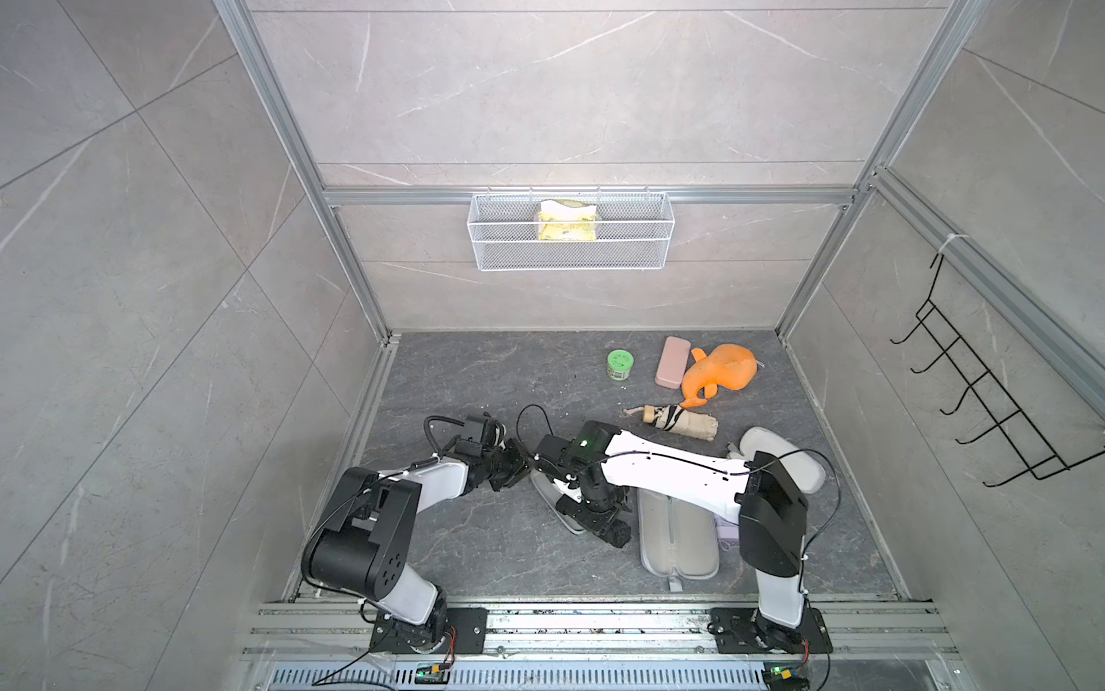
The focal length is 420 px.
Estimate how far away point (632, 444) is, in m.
0.574
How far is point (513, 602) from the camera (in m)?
0.802
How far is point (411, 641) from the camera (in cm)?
68.9
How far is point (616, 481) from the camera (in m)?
0.566
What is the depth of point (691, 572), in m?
0.814
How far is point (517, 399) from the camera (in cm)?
108.4
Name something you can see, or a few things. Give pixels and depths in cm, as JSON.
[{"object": "orange watering can", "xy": [733, 366], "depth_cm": 105.6}, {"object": "green lidded jar", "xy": [620, 361], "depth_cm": 110.2}, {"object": "slotted metal base rail", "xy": [495, 646], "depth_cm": 73.9}]
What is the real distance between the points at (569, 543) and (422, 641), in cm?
30.9
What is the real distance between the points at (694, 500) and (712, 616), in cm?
39.9
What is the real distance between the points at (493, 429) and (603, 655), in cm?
44.0
